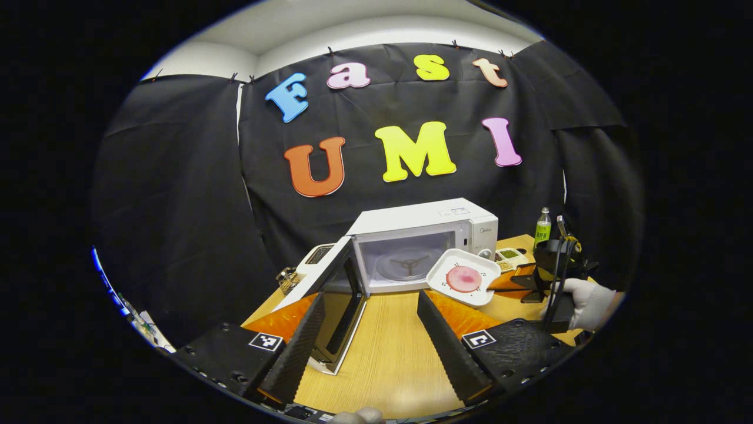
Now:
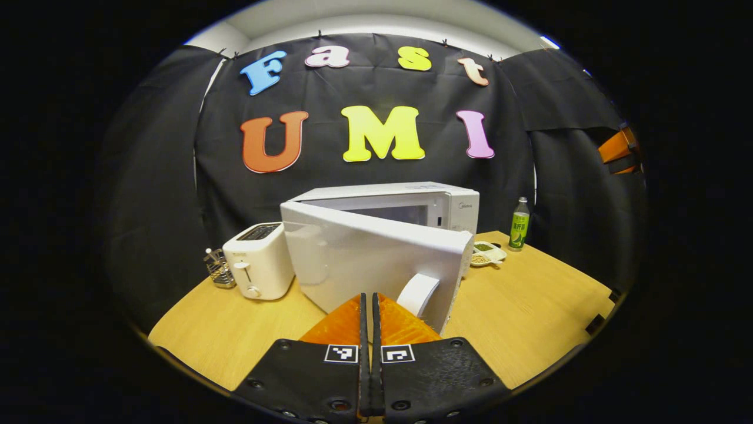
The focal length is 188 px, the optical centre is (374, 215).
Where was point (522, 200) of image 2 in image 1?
[544, 210]
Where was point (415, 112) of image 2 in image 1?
[443, 126]
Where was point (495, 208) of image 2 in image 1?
[526, 212]
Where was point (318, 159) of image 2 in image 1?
[361, 181]
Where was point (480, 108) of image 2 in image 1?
[504, 113]
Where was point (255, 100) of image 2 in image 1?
[291, 128]
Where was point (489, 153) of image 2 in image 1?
[517, 160]
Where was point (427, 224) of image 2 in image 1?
[456, 246]
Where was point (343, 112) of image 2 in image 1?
[377, 134]
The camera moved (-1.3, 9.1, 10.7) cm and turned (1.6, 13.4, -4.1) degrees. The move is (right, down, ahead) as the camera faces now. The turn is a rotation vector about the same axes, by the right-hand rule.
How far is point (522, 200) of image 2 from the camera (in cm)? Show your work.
In image 1: (544, 210)
Lens distortion: too large to triangulate
Depth by eye ≈ 47.0 cm
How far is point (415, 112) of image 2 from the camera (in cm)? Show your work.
In image 1: (443, 126)
Lens distortion: too large to triangulate
Depth by eye ≈ 70.9 cm
